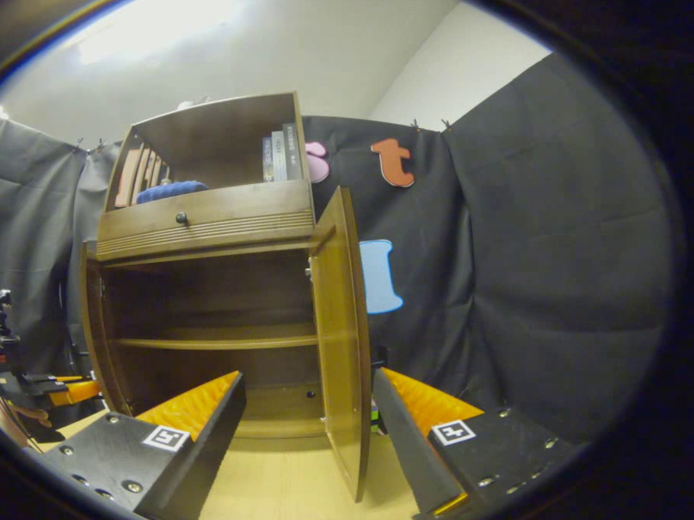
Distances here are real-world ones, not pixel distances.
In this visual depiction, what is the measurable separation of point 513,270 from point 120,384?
4.392 ft

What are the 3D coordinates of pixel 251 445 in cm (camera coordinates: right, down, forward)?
(-21.9, 54.4, 43.0)

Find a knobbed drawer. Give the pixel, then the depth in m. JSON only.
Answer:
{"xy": [182, 218], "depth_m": 0.422}

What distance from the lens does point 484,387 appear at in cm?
86.5

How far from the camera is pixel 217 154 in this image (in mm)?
799

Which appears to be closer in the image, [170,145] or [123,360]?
[123,360]

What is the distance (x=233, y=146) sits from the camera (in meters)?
0.779

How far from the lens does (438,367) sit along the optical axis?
93.5 cm

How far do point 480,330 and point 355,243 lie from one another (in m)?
1.009

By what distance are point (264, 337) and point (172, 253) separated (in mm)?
304

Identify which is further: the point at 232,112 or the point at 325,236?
the point at 232,112

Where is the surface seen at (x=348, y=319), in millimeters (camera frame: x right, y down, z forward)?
(3, 66, 237)

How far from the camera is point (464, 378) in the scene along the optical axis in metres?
0.962

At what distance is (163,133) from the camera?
567 mm

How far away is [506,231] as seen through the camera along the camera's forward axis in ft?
2.758

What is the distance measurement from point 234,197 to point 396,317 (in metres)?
0.725

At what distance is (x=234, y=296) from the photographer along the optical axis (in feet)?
2.591

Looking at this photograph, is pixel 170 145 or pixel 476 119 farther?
pixel 476 119
